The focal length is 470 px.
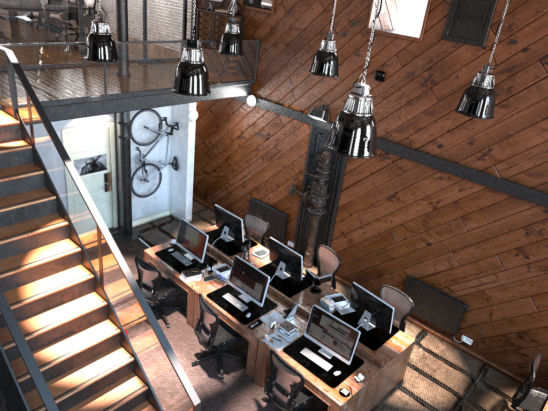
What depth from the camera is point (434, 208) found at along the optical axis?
24.1 ft

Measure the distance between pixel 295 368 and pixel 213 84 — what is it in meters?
5.02

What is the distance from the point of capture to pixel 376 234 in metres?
8.21

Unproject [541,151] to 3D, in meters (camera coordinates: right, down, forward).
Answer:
(3.46, -0.70, 6.15)

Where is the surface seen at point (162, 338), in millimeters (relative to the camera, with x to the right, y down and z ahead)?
(-1101, 1318, 4704)

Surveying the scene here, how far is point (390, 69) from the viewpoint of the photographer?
7241 millimetres

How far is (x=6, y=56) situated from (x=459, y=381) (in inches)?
291

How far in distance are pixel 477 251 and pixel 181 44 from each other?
559cm

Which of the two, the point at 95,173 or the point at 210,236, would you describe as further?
the point at 95,173

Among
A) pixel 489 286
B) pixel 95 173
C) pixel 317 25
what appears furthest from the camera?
pixel 95 173

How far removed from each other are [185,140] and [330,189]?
3.11 m

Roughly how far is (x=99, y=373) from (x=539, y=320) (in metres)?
5.86

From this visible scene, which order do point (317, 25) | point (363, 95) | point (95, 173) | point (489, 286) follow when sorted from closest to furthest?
point (363, 95), point (489, 286), point (317, 25), point (95, 173)

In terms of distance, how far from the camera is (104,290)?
5327mm

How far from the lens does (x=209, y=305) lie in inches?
271

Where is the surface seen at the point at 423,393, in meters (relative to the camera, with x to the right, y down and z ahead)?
(2.11, 2.66, 6.72)

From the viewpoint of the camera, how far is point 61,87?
21.0 feet

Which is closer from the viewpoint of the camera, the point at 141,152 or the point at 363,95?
the point at 363,95

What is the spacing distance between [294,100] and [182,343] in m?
4.60

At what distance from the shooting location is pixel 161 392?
16.5ft

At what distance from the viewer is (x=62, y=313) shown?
5.07 m

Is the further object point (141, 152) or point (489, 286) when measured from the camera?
point (141, 152)

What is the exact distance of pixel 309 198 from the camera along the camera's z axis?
347 inches
